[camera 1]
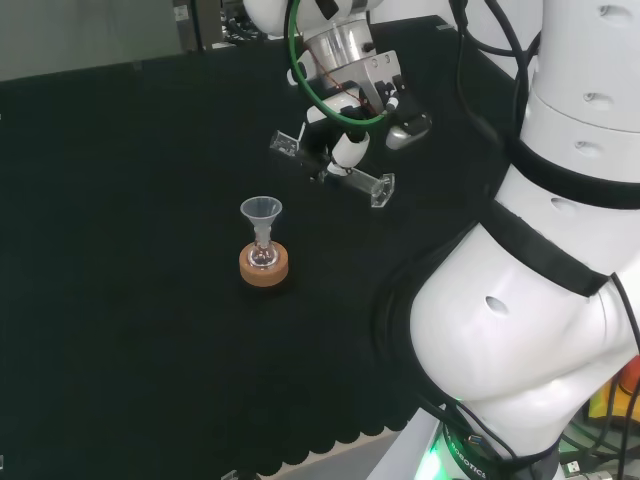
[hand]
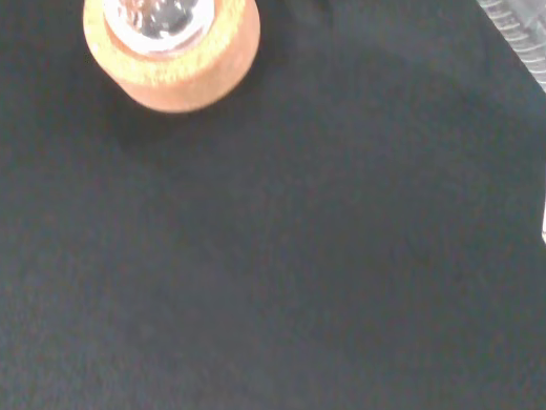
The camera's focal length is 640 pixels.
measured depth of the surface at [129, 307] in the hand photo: 0.295 m
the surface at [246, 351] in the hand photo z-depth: 0.281 m
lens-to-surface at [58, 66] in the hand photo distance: 0.334 m
